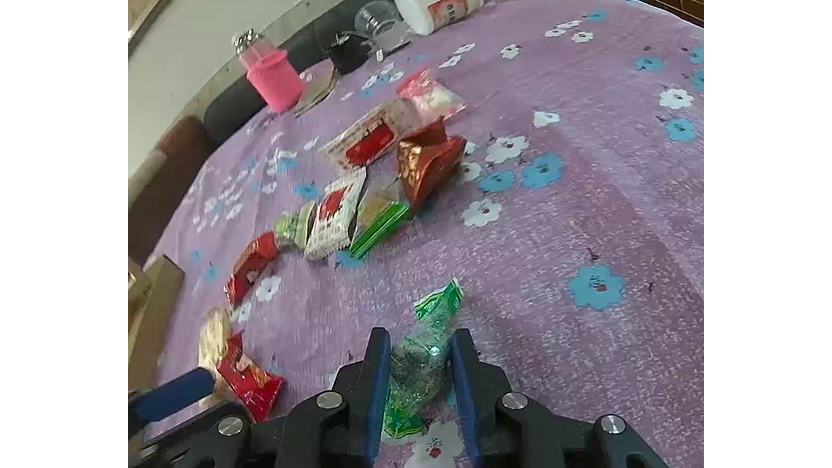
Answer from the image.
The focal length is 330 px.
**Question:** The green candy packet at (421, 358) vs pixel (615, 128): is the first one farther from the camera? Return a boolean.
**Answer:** False

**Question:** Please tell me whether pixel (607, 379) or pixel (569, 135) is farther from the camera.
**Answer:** Pixel (569, 135)

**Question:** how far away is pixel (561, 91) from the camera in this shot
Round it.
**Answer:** 20cm

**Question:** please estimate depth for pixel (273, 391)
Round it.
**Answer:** 15cm

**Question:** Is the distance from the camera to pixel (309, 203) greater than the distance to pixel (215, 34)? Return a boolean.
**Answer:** False

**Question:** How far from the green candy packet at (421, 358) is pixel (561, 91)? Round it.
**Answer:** 19cm

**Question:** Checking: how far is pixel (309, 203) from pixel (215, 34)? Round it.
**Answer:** 184cm

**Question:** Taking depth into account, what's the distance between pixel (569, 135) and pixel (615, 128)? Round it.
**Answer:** 3cm

